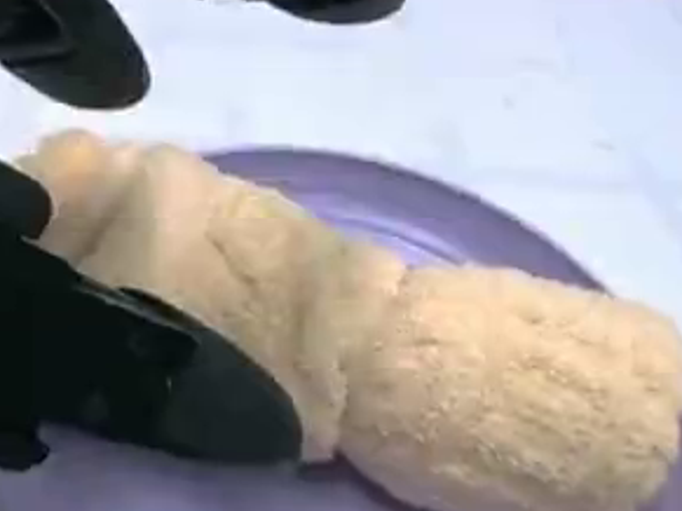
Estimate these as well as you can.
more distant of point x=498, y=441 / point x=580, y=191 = Point x=580, y=191
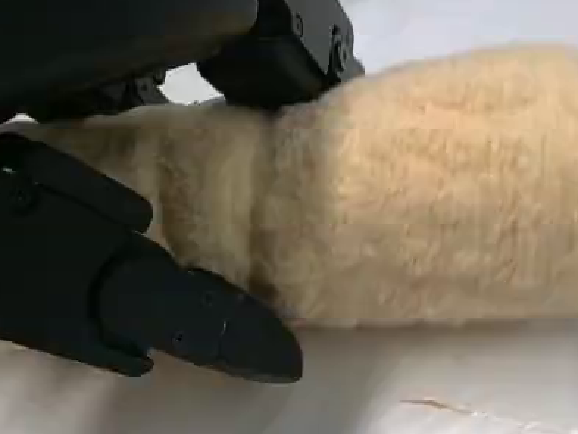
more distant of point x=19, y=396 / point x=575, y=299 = Point x=19, y=396
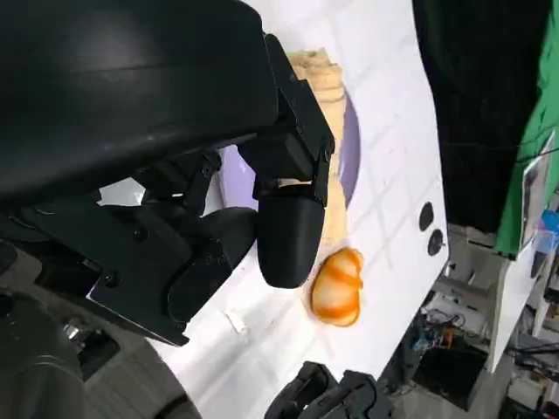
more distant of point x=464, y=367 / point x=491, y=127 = Point x=464, y=367
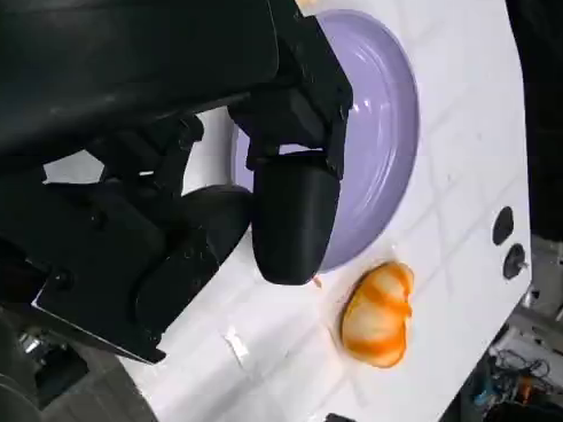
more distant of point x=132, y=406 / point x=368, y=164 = Point x=132, y=406
